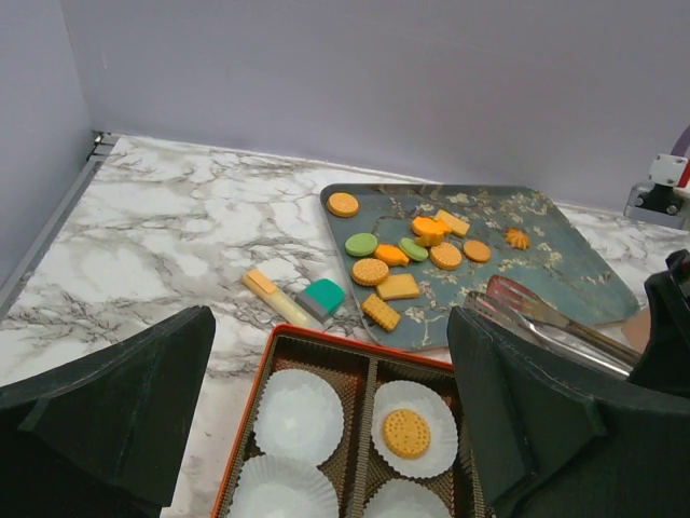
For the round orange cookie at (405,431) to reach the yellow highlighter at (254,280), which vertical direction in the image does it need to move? up
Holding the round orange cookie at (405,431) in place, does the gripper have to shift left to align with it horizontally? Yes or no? no
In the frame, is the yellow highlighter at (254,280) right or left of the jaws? left
